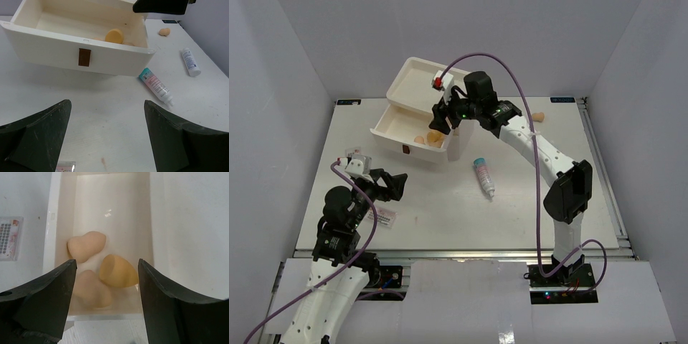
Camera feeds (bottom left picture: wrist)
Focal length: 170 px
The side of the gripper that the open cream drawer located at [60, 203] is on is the left.
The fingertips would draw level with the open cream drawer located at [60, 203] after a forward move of 0.101 m.
